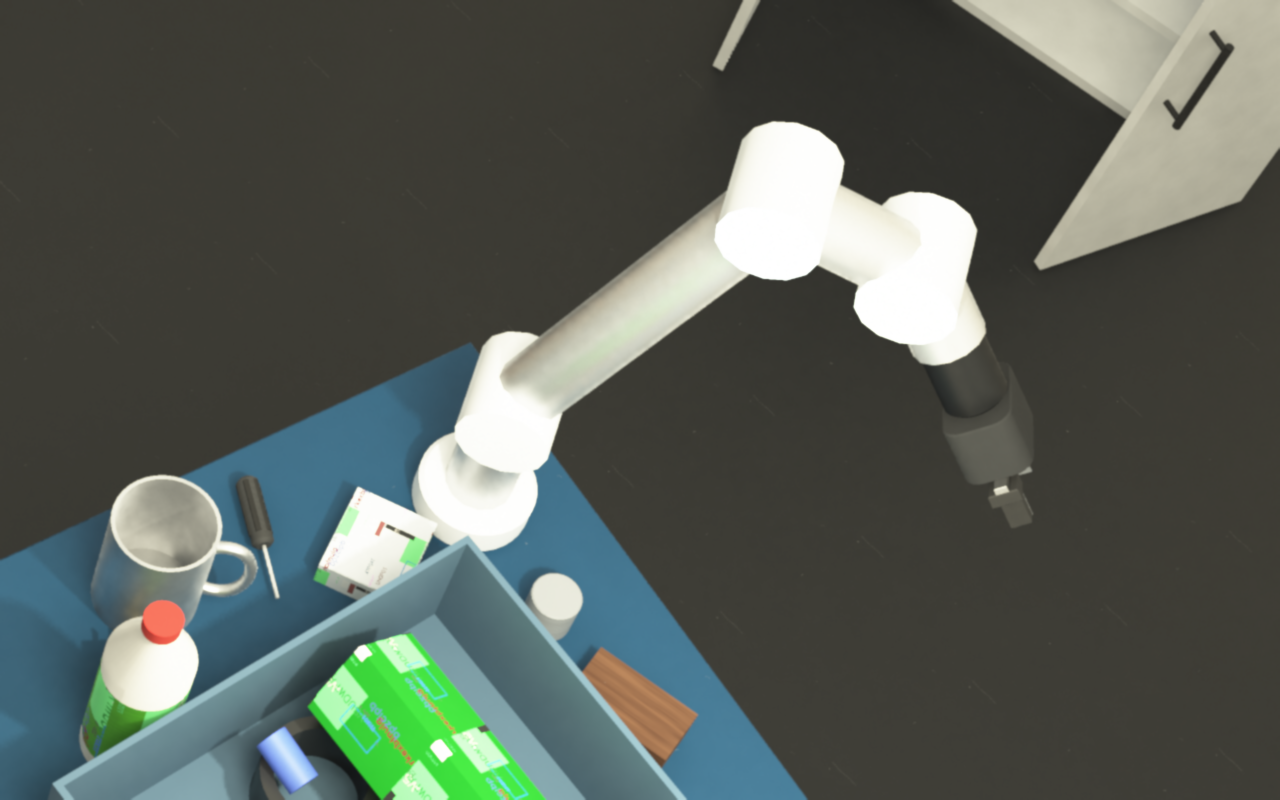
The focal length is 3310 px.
<question>In this image, is the cylinder @ (287, 760) over 5 m away from the camera? Format: JSON</question>
<answer>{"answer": false}</answer>
<question>Which is at less depth: pixel (961, 745) or the bottle @ (139, 678)? Format: JSON</question>
<answer>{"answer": "bottle @ (139, 678)"}</answer>
<question>Distance of the mug @ (162, 540) from the lens (m)? Format: JSON</question>
<answer>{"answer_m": 2.66}</answer>
<question>Please report the distance between the lens and pixel (570, 709). Give it in m. Format: JSON</question>
<answer>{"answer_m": 2.62}</answer>
<question>how much behind pixel (337, 731) is pixel (224, 182)
Give it in m. Format: JSON</question>
<answer>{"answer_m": 1.31}</answer>
<question>In this picture, how far from the camera is pixel (234, 709) (m)? Format: JSON</question>
<answer>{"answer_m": 2.55}</answer>
